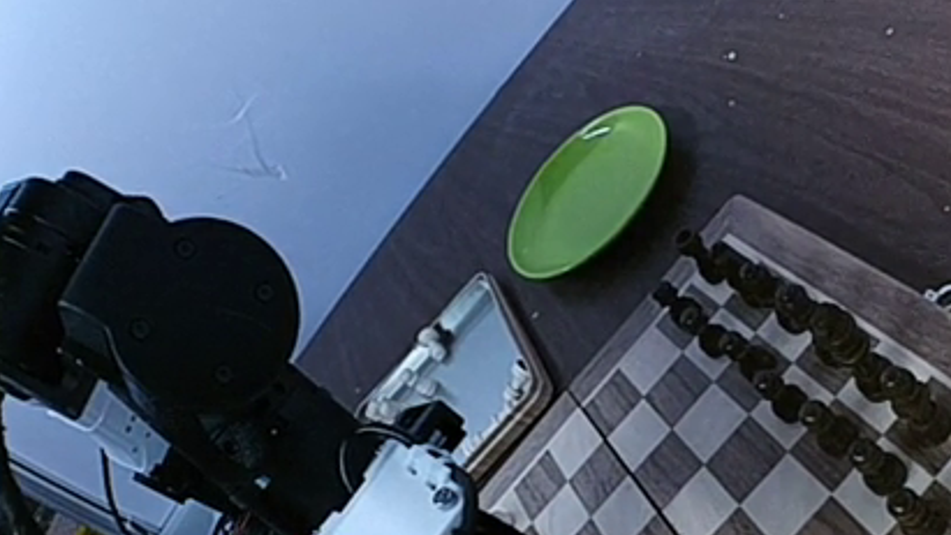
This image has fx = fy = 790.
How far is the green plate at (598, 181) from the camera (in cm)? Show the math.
Real span ≈ 15.1 cm
Edges: (514, 265), (661, 118)
Span in the image = √((661 - 514)² + (265 - 118)²) = 208 px
Depth = focal length · real span / span in the image = 790 · 15.1 / 208 = 57.4 cm
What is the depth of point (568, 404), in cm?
43.1
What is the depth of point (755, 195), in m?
0.448
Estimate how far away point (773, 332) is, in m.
0.349
